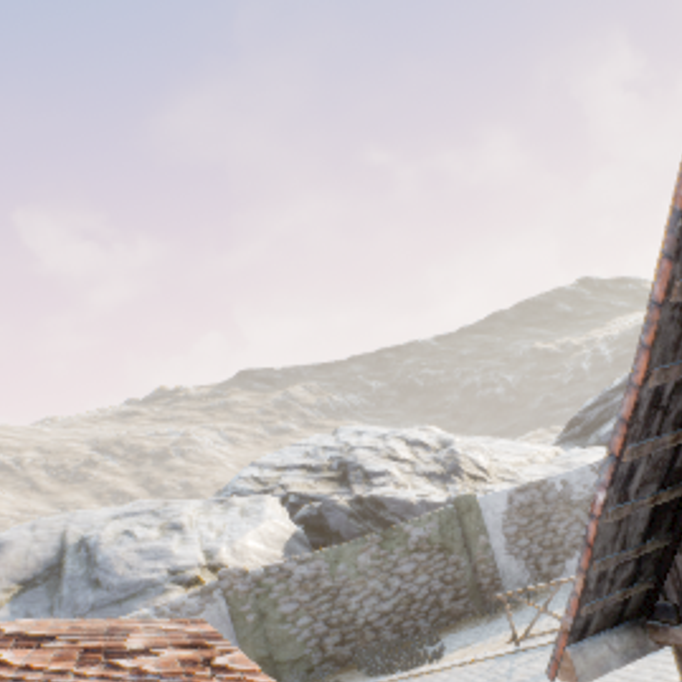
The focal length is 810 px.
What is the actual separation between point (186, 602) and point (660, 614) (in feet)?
52.8

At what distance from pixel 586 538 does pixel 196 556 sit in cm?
1836

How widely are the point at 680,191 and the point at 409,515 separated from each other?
21193mm

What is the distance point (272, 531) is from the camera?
23.4 meters

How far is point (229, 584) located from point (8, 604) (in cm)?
609

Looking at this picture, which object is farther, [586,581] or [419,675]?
[419,675]

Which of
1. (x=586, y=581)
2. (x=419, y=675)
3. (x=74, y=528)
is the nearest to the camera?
(x=586, y=581)

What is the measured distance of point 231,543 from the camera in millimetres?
22032

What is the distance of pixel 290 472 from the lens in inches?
1228

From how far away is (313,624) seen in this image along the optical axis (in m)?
19.8

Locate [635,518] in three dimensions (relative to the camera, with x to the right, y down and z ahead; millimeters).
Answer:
(1625, 982, 4184)

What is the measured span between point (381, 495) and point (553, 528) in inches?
213

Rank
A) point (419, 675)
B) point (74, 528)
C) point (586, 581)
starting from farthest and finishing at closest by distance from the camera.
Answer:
point (74, 528) > point (419, 675) > point (586, 581)

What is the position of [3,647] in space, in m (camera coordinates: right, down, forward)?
(-3.42, 3.24, 8.74)

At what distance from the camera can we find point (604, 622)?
15.5ft

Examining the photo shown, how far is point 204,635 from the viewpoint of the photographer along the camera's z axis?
10084 mm

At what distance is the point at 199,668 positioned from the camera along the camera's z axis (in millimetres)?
7373

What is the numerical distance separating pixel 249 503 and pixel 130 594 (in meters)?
5.59

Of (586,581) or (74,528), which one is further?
(74,528)

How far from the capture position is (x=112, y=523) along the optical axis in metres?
24.4

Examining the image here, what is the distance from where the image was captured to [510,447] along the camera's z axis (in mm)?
38247

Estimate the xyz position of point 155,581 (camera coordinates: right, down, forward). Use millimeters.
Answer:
(-4442, 6080, 20466)
